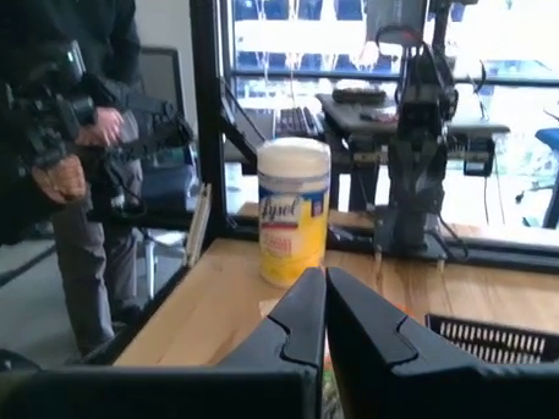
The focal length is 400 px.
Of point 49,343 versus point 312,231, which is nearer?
point 312,231

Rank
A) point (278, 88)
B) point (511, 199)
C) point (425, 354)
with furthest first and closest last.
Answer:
point (278, 88), point (511, 199), point (425, 354)

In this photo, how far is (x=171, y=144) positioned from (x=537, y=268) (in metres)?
0.803

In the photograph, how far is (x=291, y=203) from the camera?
556 mm

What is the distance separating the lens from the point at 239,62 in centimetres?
358.4

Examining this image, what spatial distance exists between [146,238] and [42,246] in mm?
1069

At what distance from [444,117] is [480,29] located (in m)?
3.186

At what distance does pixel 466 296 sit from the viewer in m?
0.600

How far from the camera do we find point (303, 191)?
551 mm

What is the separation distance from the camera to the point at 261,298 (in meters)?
0.597

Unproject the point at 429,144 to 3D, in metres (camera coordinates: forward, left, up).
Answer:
(0.493, -0.190, 0.082)

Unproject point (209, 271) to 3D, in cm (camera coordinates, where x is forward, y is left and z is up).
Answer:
(66.4, 11.6, -10.4)

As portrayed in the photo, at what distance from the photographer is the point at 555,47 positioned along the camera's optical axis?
2.961 metres

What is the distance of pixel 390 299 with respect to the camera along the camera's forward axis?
594 millimetres

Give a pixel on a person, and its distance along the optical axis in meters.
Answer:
[108, 125], 0.757 meters

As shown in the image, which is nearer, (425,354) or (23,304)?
(425,354)

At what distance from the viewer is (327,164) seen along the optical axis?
0.564 meters

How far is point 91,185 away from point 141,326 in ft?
1.211
